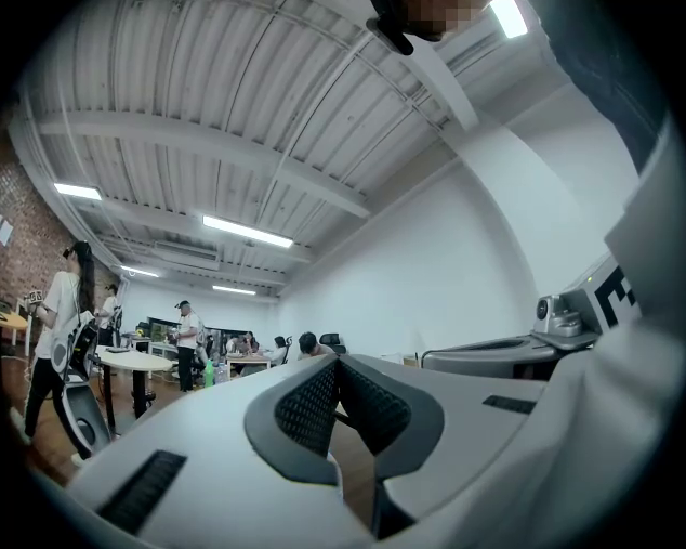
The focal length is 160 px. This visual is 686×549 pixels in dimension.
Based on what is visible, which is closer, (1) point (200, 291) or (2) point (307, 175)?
(2) point (307, 175)

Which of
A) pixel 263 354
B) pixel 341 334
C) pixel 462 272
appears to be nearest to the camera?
pixel 462 272

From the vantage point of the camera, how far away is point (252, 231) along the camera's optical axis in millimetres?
1951

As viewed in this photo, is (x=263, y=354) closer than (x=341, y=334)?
No

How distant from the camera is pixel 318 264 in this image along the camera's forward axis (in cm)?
351.0

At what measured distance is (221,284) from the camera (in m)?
4.332

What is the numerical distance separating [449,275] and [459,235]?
1.394 ft

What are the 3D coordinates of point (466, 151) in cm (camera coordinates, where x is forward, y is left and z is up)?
(112.4, -120.8, 119.6)

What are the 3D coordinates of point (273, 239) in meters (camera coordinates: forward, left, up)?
(2.158, 0.980, 0.487)

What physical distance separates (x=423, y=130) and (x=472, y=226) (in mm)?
1276

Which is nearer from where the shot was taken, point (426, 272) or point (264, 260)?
point (426, 272)

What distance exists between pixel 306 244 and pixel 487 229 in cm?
321.0

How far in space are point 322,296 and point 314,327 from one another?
688 millimetres

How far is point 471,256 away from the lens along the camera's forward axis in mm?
1324

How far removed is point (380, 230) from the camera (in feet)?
7.534

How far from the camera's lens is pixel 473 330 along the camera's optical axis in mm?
1203

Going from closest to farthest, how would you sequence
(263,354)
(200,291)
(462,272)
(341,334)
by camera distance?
(462,272) → (341,334) → (263,354) → (200,291)

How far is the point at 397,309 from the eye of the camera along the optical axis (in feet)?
6.159

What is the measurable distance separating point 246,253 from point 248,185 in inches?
66.87

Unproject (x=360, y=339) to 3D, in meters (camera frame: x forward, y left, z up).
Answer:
(2.240, -0.256, -0.932)

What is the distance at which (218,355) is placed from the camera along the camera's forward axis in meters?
4.251

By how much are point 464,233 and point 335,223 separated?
216.5 cm

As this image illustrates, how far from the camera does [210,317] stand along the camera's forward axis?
3956 mm
